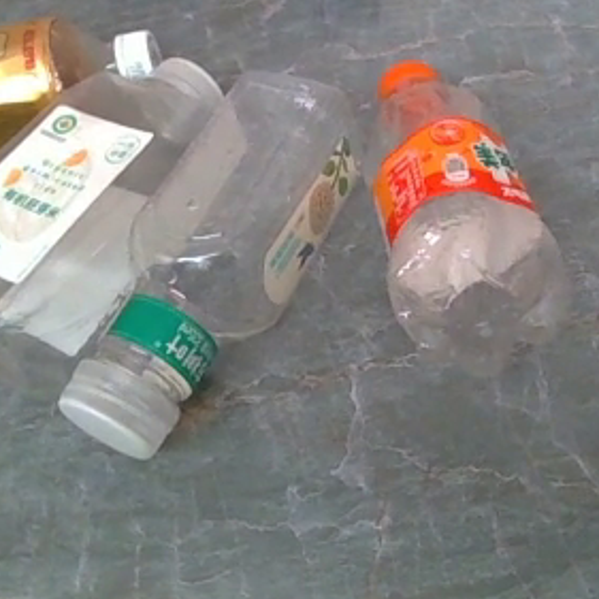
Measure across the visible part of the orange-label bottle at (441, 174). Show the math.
True span ≈ 5.3 cm
Endpoints: (376, 191), (508, 158)
Span in the image = √((508 - 376)² + (191 - 158)²) = 136 px
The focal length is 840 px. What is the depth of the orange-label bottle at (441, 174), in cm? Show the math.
Distance from the camera = focal length × true span / span in the image = 840 × 5.3 / 136 = 32.7 cm
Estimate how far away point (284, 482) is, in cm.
30.0
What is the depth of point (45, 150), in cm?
36.9
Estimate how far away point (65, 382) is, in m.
0.327
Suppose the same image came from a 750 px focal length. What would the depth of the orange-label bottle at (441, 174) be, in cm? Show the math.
Distance from the camera = focal length × true span / span in the image = 750 × 5.3 / 136 = 29.2 cm
